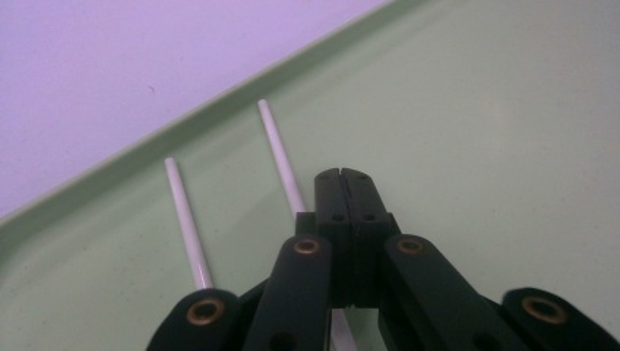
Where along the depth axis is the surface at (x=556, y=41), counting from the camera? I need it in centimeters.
About 16.4 cm.
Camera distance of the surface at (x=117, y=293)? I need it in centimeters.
9.9 cm or so.
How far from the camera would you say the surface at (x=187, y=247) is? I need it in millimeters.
106 mm.
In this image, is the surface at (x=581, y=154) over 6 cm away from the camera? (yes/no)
yes
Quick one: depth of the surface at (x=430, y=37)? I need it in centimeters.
Estimated at 16.1 cm.
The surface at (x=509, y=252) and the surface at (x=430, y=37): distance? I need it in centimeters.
I'd say 11.0 cm.
